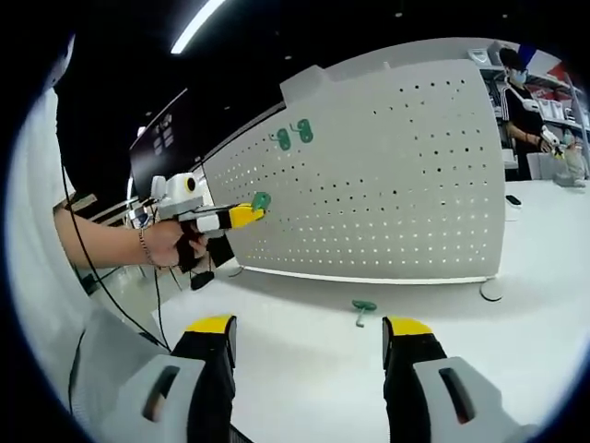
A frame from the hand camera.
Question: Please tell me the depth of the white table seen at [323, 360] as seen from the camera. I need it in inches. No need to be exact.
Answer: 9 inches

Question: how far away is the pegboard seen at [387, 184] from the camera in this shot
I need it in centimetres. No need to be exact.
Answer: 29 centimetres

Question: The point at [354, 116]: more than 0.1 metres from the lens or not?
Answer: Yes

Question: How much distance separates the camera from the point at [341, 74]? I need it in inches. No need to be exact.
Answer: 86 inches

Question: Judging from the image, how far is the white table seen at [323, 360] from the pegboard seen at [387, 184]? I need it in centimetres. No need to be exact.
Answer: 28 centimetres

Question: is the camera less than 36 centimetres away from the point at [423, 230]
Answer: Yes

